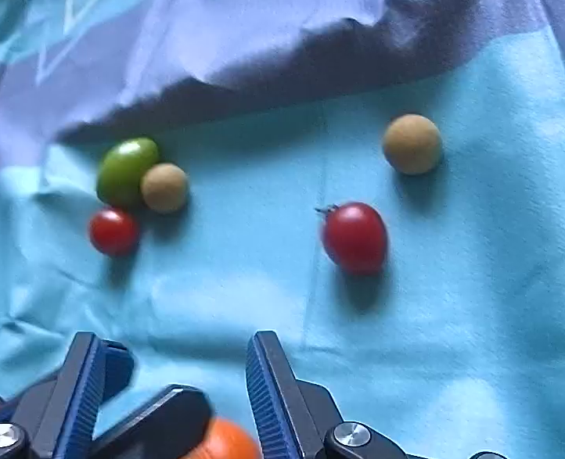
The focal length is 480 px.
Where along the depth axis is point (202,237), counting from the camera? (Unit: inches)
I'd estimate 9.9 inches.

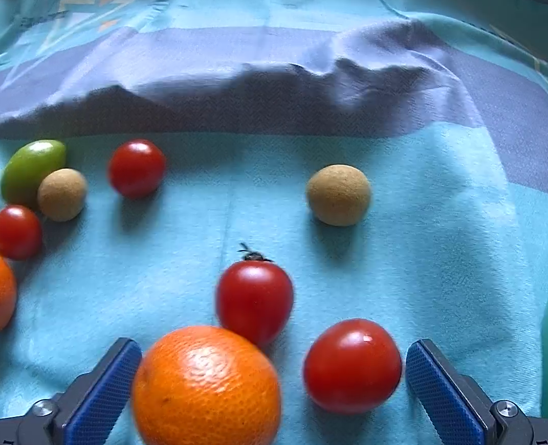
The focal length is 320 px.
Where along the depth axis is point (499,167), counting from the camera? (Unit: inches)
I'd estimate 4.4 inches.

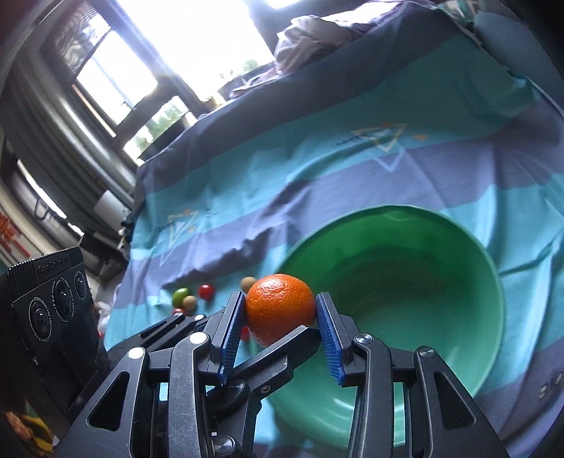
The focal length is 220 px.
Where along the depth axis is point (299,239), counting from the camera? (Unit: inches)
I'd estimate 12.8 inches.

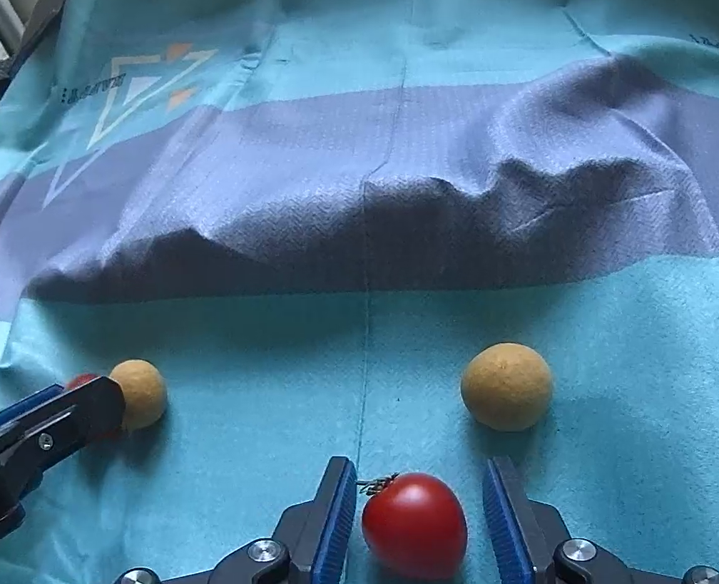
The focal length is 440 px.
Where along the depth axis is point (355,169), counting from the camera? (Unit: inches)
I'd estimate 6.9 inches.

